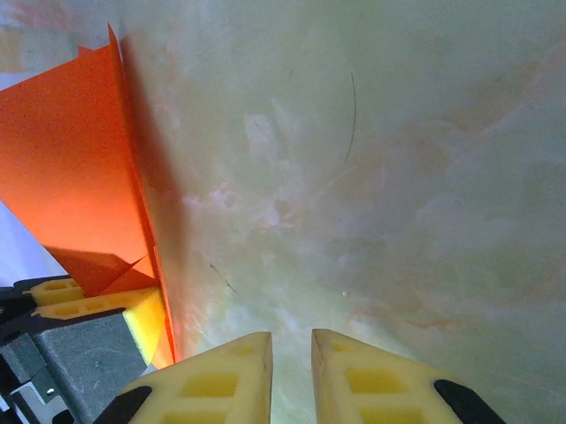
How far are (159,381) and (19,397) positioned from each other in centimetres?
12.0

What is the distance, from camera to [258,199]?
11.9 centimetres

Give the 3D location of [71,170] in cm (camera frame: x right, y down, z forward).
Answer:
(-10.2, -2.0, 16.2)

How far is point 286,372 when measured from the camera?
13.6 cm

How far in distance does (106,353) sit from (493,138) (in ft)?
0.57

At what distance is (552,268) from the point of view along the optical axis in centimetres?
6.4

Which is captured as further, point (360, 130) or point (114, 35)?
point (114, 35)

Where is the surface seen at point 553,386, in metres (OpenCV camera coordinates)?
(0.054, 0.035, 0.069)

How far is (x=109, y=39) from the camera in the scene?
0.15m

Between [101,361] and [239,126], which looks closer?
[239,126]

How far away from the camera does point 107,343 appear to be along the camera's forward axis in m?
0.16

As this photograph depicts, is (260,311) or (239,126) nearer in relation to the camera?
(239,126)

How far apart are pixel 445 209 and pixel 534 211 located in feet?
0.05

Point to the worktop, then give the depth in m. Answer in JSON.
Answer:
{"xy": [398, 177], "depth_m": 0.081}

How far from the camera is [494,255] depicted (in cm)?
7.0

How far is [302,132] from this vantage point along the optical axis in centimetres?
9.7

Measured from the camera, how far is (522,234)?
2.58 inches

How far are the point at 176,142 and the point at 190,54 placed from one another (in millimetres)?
39
